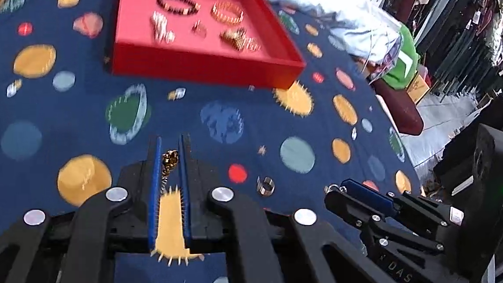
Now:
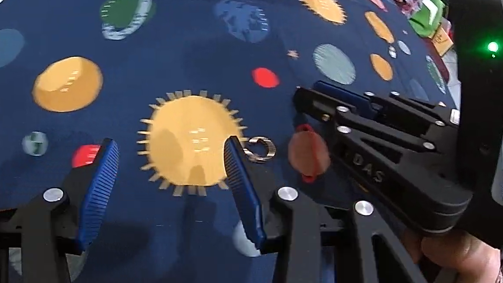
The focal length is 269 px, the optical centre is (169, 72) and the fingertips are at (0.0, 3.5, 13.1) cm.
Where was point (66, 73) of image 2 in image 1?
[82, 171]
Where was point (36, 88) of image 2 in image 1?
[59, 182]
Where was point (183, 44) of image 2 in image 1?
[173, 146]
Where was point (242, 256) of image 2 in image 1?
out of view
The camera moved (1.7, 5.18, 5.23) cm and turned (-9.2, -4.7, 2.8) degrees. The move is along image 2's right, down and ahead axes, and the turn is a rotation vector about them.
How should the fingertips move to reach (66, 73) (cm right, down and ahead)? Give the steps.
Match in image 1: (82, 171)
Lens distortion: too large to triangulate
Depth ≈ 17.5 cm
Right of the camera ≈ -7.1 cm
Down from the camera ≈ 0.0 cm
Offset = (right, down, depth) − fingertips = (-7.1, 0.0, 17.5) − (0.0, 3.5, 13.1) = (-7.1, -3.5, 4.4) cm
Between the fingers? no
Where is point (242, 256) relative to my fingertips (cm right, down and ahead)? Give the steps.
Match in image 1: out of view, so can't triangulate
Depth ≈ 12.0 cm
Right of the camera ≈ 4.1 cm
Down from the camera ≈ 10.3 cm
Offset = (right, down, depth) − fingertips = (4.1, 10.3, 12.0) − (0.0, 3.5, 13.1) = (4.1, 6.8, -1.1) cm
Between the fingers? no
